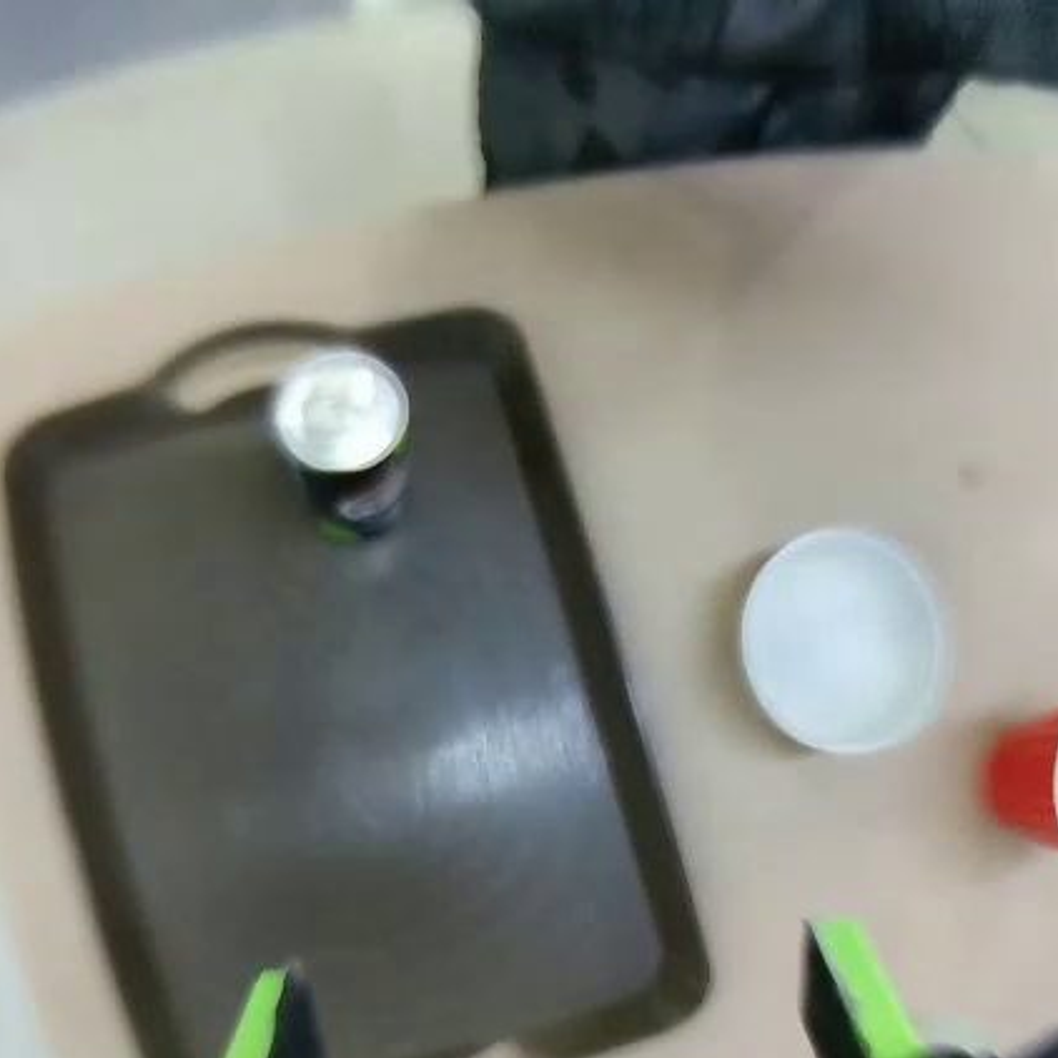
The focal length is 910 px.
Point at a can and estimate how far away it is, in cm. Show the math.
Pixel: (342, 407)
Opposite edges: (279, 445), (404, 445)
Span in the image = 404 - 279 = 125 px
Physical span: about 4.8 cm
Depth = focal length * physical span / span in the image = 910 * 4.8 / 125 = 34.9 cm
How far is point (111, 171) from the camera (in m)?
1.235
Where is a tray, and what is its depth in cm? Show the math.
Pixel: (352, 763)
Opposite edges: (66, 809), (616, 646)
Span in the image = sqrt((616 - 66)^2 + (809 - 646)^2) = 574 px
Physical span: about 29.3 cm
Depth = focal length * physical span / span in the image = 910 * 29.3 / 574 = 46.5 cm
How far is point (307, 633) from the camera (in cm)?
44.7
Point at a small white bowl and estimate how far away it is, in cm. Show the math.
Pixel: (843, 628)
Opposite edges: (846, 530), (846, 753)
Span in the image = 753 - 530 = 223 px
Physical span: about 11.9 cm
Depth = focal length * physical span / span in the image = 910 * 11.9 / 223 = 48.6 cm
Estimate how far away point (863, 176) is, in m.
0.518
